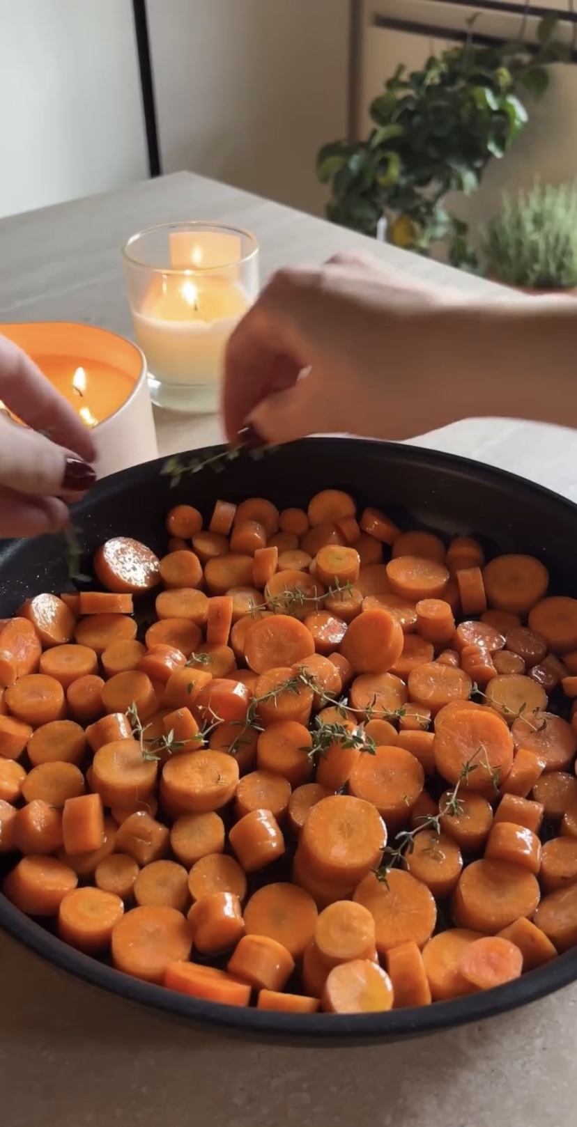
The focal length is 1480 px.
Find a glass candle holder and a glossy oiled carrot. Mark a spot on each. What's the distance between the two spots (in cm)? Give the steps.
Glass candle holder: pixel (188, 306), depth ≈ 72.4 cm
Glossy oiled carrot: pixel (150, 942), depth ≈ 49.2 cm
Difference in the image plane ≈ 25.2 cm
Depth difference = 72.4 - 49.2 = 23.2 cm
Distance = √(difference in the image plane² + depth difference²) = √(25.2² + 23.2²) = 34.3 cm
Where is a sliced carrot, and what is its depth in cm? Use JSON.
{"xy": [343, 838], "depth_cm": 51.1}
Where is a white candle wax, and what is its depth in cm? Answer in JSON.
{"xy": [188, 326], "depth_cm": 70.7}
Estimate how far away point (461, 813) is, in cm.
52.3
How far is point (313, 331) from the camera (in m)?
0.58
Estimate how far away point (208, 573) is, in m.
0.62
